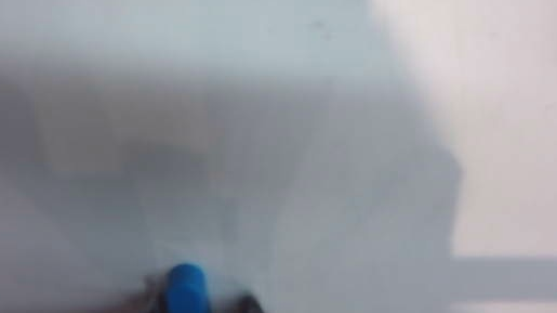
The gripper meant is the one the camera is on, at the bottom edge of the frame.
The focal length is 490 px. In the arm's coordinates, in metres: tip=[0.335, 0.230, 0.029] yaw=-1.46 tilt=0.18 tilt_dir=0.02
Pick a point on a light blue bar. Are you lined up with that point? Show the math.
Light blue bar: pixel (187, 303)
Where the gripper would land: (202, 309)
Error right in the image ≈ -0.002 m
Error up in the image ≈ 0.012 m
Image right, in the arm's axes = (cos(yaw), sin(yaw)) = (cos(-1.46), sin(-1.46)) = (0.111, -0.994)
Image up, in the arm's axes = (-sin(yaw), cos(yaw)) = (0.994, 0.111)
Move = error right × image right + error up × image up = -0.002 × (0.111, -0.994) + 0.012 × (0.994, 0.111) = (0.012, 0.003) m
New position = tip + move = (0.335, 0.230) + (0.012, 0.003) = (0.347, 0.233) m
Length of the move = √(0.012² + 0.003²) = 0.012 m
Lined up (within 0.02 m)? 0.012 < 0.02, so yes
